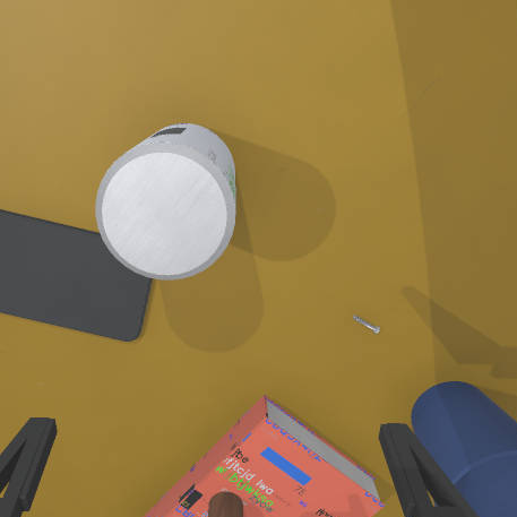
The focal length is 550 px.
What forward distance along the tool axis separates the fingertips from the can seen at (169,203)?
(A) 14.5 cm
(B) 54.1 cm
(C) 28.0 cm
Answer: A
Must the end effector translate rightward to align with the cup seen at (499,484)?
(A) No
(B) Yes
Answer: B
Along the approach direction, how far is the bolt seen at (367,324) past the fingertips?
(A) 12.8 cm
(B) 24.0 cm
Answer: B
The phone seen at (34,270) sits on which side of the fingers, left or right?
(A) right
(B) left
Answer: B
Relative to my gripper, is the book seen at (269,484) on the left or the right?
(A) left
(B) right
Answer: B
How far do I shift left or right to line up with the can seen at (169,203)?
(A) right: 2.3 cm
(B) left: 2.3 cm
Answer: B
